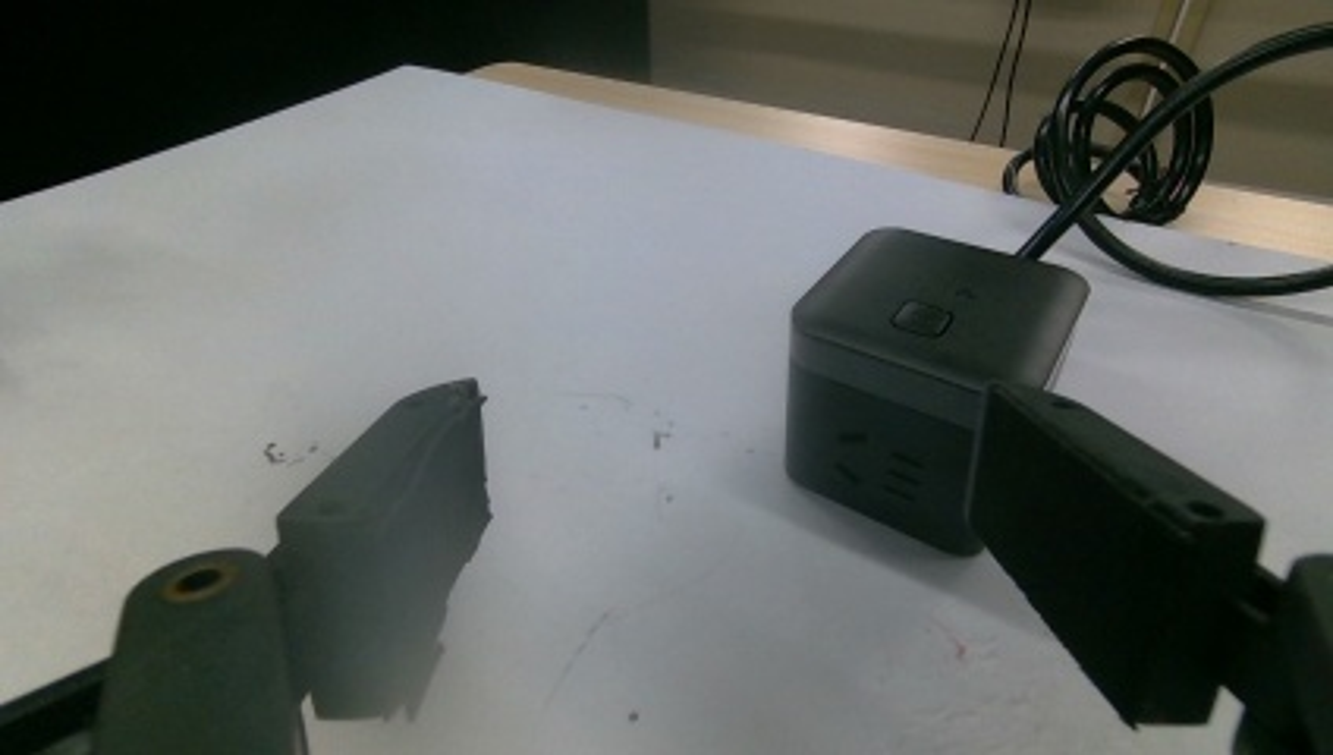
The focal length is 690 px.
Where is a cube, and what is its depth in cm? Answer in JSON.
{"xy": [932, 379], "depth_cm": 15.0}
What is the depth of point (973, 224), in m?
0.304
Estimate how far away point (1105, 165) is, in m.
0.220
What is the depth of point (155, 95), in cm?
73.9
